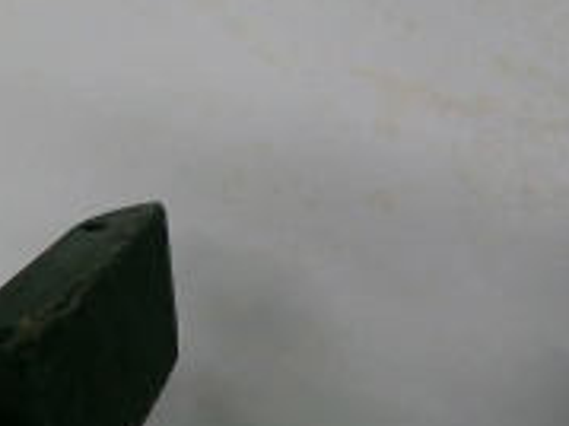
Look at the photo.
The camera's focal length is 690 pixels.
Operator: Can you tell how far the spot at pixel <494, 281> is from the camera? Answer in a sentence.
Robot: Relative to the camera, the spot at pixel <494, 281> sits at a depth of 11.9 cm.
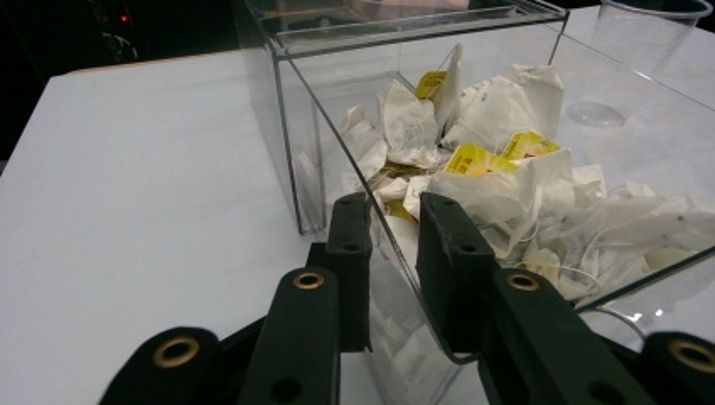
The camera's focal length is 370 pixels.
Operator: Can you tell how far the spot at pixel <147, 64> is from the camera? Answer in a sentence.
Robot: Relative to the camera, the spot at pixel <147, 64> sits at a depth of 40.9 cm.
